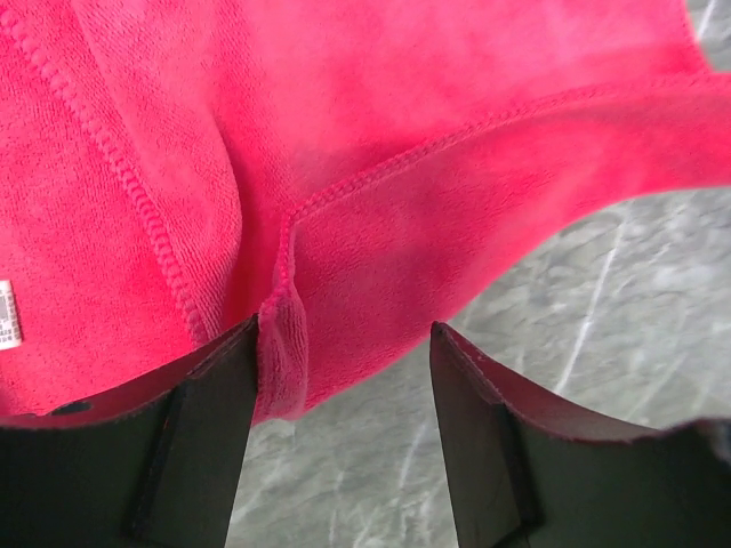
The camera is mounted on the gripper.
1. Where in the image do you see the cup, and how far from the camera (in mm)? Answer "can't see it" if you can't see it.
can't see it
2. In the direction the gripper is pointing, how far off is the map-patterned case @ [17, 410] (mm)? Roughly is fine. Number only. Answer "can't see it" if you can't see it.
can't see it
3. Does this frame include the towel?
Yep.
